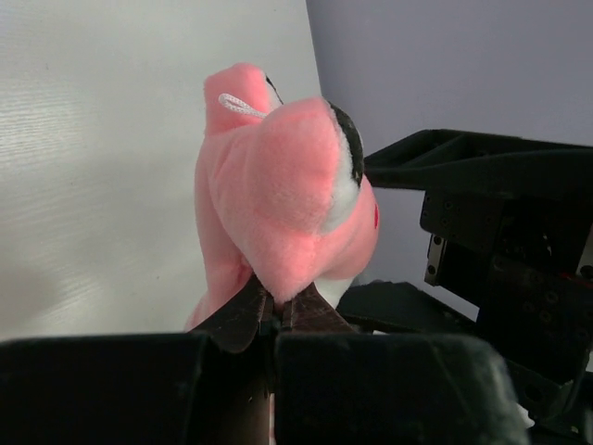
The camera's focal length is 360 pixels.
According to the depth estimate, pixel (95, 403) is 3 centimeters from the camera.
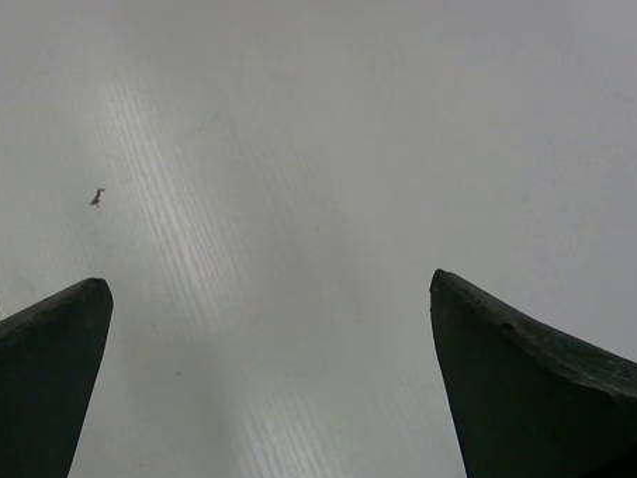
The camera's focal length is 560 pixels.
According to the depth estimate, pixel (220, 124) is 36 centimeters from the camera.
